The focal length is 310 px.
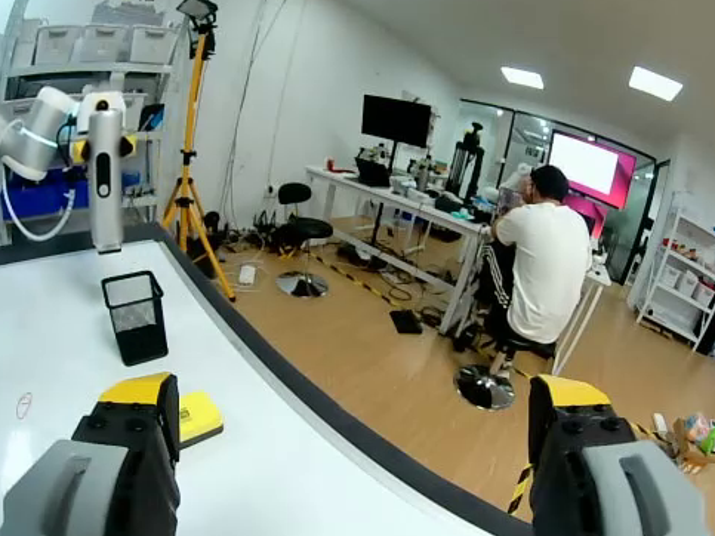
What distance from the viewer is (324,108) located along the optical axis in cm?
305.8

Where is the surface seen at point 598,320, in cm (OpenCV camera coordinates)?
(262.1, 62.7, 262.4)

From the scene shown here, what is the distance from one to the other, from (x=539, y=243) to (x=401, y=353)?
981mm

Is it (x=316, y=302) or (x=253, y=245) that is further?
(x=253, y=245)

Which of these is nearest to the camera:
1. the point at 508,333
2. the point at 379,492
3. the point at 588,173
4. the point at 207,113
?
the point at 379,492

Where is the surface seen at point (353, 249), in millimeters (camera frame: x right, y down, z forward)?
(-43, -177, 2995)

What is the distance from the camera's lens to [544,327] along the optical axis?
1187mm

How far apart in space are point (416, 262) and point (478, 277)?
1532 mm

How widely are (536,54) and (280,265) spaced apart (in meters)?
3.75

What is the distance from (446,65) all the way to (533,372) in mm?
4697

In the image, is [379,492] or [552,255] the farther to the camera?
[552,255]

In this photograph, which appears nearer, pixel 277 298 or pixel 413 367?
pixel 413 367

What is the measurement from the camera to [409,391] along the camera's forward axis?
4.830 ft

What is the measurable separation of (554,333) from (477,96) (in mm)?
5327

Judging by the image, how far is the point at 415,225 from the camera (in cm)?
395.5

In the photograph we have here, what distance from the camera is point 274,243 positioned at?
264.1 cm

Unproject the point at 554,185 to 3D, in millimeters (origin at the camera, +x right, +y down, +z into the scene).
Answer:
(907, -360, 1192)

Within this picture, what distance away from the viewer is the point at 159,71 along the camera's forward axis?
1.29 m

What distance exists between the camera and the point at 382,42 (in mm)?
3225

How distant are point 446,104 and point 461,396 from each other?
5.03 meters

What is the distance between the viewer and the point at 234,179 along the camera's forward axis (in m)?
2.62

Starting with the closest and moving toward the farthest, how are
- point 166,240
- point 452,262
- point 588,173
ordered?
point 166,240 < point 588,173 < point 452,262

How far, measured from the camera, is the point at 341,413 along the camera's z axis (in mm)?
356
